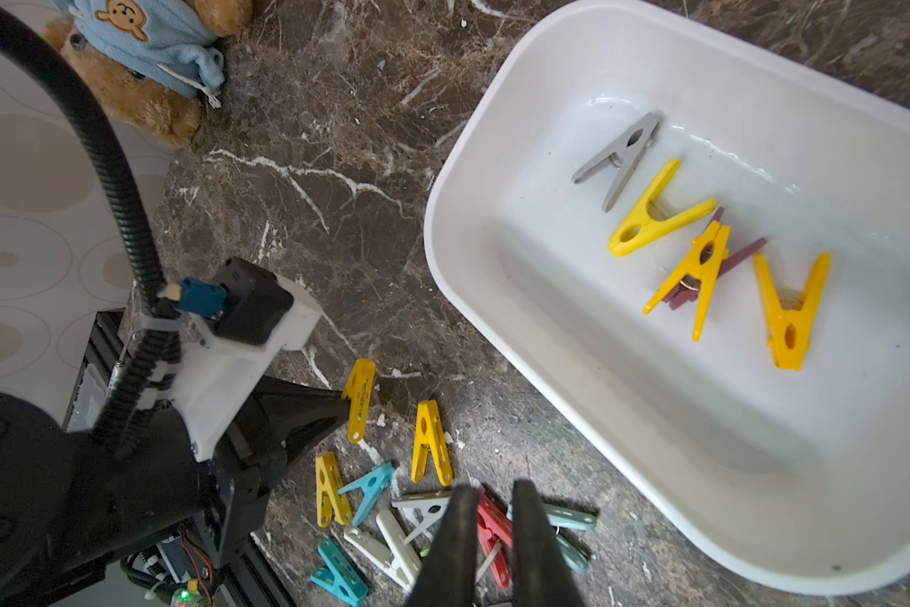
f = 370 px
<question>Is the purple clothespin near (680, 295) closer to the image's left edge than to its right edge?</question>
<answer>no</answer>
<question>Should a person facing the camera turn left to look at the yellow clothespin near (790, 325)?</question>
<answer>yes</answer>
